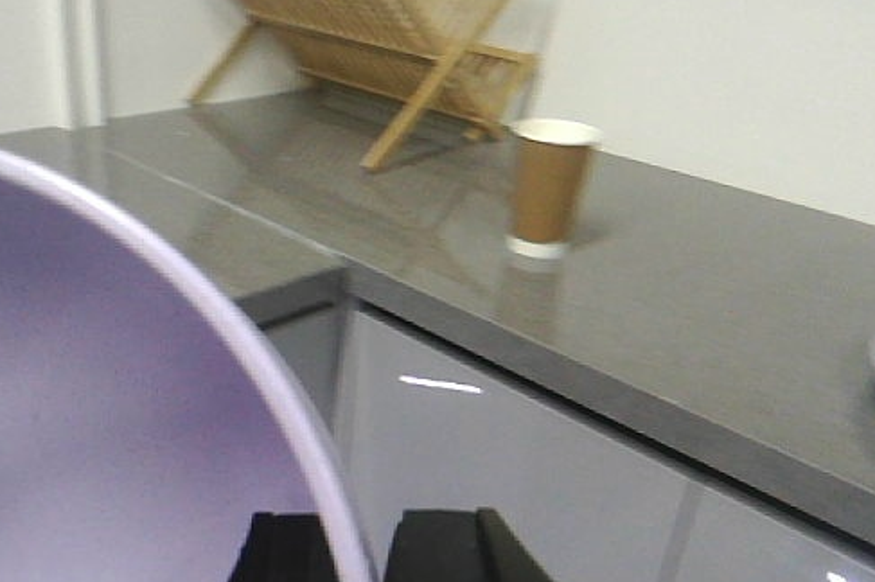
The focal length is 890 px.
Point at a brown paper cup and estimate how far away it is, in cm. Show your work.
Position in the image: (556, 148)
Opposite edges: (551, 255), (557, 120)
Size in the image = sqrt((557 - 551)^2 + (255 - 120)^2) = 135 px
Physical size: about 15.0 cm
Depth = focal length * physical size / size in the image = 890 * 15.0 / 135 = 98.9 cm
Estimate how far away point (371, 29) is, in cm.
126.8
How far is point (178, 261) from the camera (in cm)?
10.4
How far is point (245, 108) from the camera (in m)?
1.490
